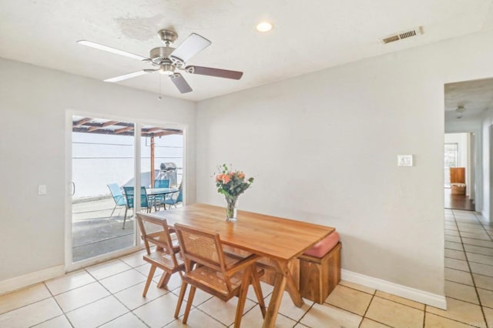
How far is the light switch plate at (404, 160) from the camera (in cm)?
247.4
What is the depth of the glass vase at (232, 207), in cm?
260.9
